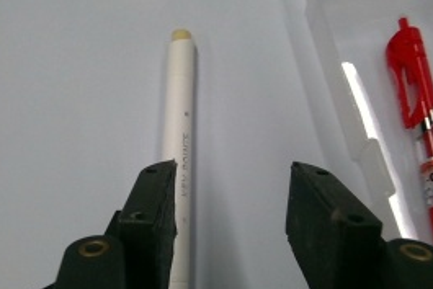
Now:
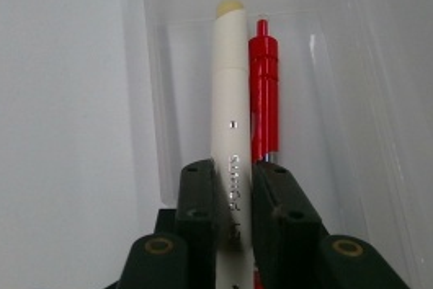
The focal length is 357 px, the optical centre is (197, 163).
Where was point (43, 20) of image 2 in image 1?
[226, 30]
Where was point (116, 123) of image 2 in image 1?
[297, 98]
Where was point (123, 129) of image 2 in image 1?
[304, 102]
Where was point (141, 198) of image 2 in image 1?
[328, 151]
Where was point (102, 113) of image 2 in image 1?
[284, 92]
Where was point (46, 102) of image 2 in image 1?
[239, 86]
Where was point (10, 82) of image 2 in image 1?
[209, 74]
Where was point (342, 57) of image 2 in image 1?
out of view
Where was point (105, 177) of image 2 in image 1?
[296, 137]
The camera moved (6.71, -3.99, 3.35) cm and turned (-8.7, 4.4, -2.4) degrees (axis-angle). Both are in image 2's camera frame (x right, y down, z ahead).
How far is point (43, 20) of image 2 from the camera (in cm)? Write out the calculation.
In image 1: (226, 30)
Lens distortion: small
With the camera's turn undone = (226, 30) rotated by (8.7, -4.4, 2.4) degrees = (207, -34)
Disparity in x = 207 - 43 = 164 px
Pixels from centre = 207 - 197 = 10 px
Depth = (focal length * move right - pixels from centre * move ahead) / disparity = (357 * 6.71 - 10 * 3.35) / 164 = (2395.47 - 33.5) / 164 = 2361.97 / 164 = 14.4 cm
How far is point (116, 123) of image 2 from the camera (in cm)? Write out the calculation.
In image 1: (297, 98)
Lens distortion: small
With the camera's turn undone = (297, 98) rotated by (8.7, -4.4, 2.4) degrees = (275, 46)
Disparity in x = 275 - 116 = 159 px
Pixels from centre = 275 - 197 = 78 px
Depth = (focal length * move right - pixels from centre * move ahead) / disparity = (357 * 6.71 - 78 * 3.35) / 159 = (2395.47 - 261.3) / 159 = 2134.17 / 159 = 13.4 cm
